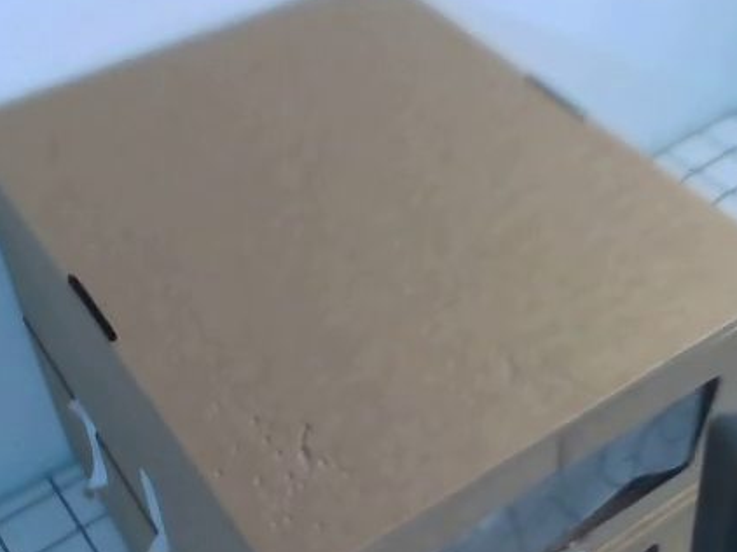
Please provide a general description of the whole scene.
A brown cardboard structure fills most of the view, seen from above at an angle. Its top has narrow slots near two edges and a patch of small bumps, and there is an opening in the front face. The surroundings are pale, with white areas crossed by dark grid lines, and the picture is somewhat blurry.
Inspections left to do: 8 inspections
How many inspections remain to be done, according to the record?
8 inspections
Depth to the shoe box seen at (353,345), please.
0.476 metres
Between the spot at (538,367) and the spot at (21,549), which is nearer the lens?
the spot at (538,367)
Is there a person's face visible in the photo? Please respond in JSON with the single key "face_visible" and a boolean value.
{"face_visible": false}
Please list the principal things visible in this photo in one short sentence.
A brown cardboard box, pale strips on its side, a white surface with dark grid lines, and a dark object at the right edge are visible.
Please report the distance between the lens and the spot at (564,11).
0.823 metres
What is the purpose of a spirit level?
A spirit level is used to check whether a surface is horizontal or vertical.
